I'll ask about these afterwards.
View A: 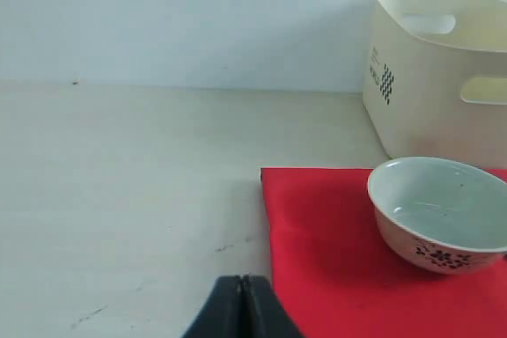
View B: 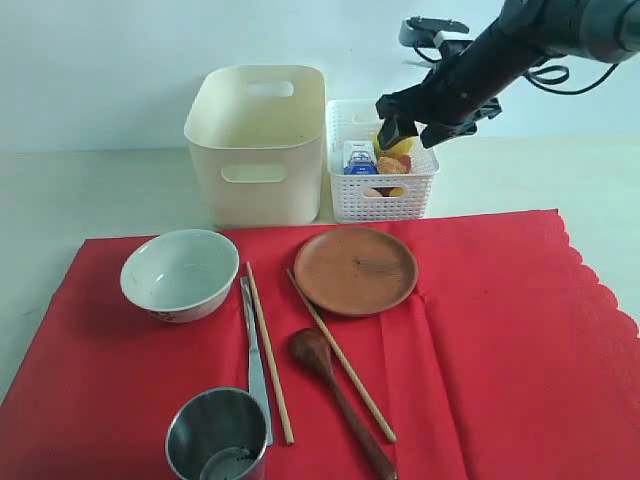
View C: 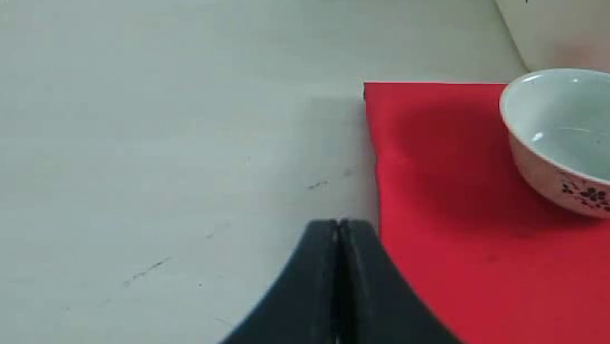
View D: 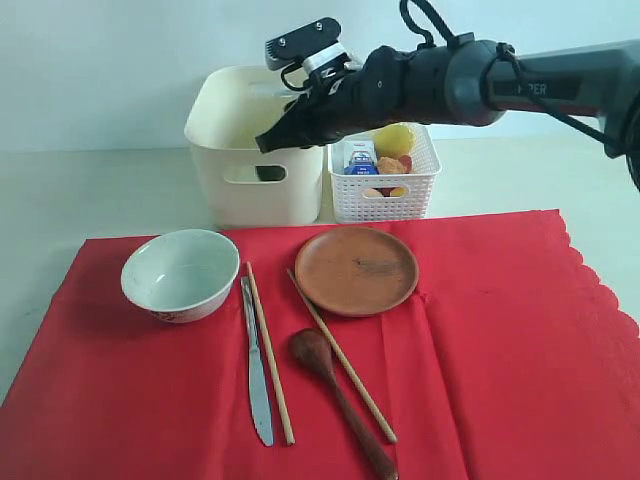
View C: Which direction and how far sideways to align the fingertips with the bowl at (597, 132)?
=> Right by 18.3 cm.
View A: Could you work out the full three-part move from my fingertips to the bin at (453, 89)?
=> Right by 20.1 cm, up by 1.7 cm, forward by 32.4 cm.
